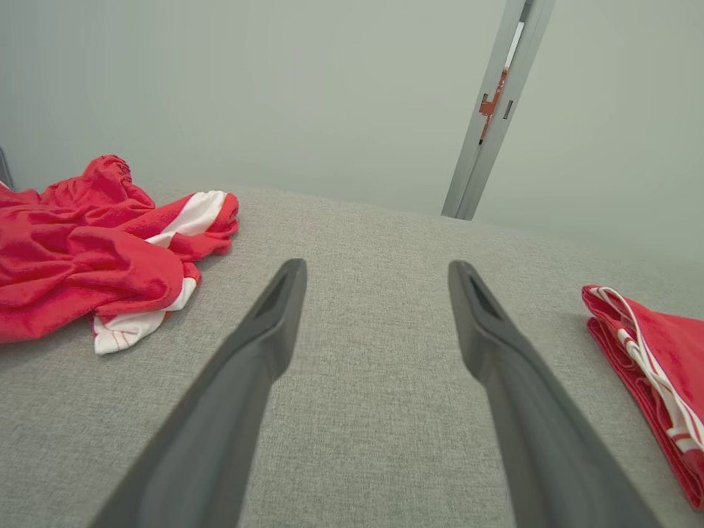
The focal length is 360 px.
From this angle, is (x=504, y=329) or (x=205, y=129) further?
(x=205, y=129)

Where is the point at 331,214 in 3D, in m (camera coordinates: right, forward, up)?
(-0.024, 0.421, 0.059)

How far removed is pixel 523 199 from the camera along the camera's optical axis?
0.762m

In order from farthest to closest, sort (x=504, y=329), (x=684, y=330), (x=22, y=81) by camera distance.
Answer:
(x=22, y=81), (x=684, y=330), (x=504, y=329)

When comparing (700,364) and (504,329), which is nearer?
(504,329)

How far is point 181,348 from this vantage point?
0.755 feet

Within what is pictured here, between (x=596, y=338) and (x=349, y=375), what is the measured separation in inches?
8.43

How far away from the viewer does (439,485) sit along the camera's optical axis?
7.37 inches

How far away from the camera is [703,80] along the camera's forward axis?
24.03 inches

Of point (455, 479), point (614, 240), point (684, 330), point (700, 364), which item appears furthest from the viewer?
point (614, 240)

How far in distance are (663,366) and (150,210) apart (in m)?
0.414

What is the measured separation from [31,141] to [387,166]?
743mm

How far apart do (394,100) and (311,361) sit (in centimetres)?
57.8

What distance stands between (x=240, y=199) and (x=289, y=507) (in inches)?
13.03

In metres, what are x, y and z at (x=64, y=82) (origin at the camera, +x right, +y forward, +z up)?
(-0.549, 0.670, 0.347)

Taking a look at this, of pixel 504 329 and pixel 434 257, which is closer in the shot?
pixel 504 329

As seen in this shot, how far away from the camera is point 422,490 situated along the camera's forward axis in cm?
18.5

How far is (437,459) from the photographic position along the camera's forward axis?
0.647 ft

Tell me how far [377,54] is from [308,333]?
56.7 centimetres

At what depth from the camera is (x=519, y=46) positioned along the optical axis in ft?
1.996

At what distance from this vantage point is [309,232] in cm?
36.9

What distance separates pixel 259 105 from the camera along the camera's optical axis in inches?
26.81

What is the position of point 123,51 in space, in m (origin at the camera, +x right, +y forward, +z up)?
(-0.416, 0.638, 0.387)
